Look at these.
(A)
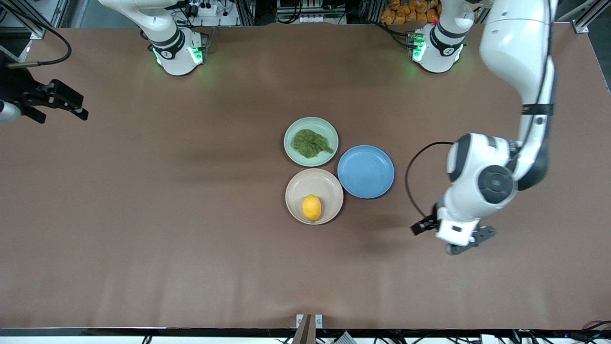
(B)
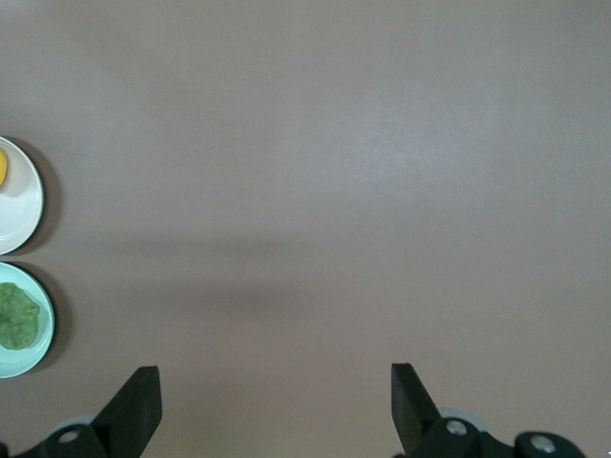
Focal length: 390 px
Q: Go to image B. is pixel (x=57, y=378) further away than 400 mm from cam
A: yes
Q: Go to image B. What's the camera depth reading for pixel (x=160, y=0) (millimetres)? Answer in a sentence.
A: Seen from the camera, pixel (x=160, y=0) lies at a depth of 591 mm.
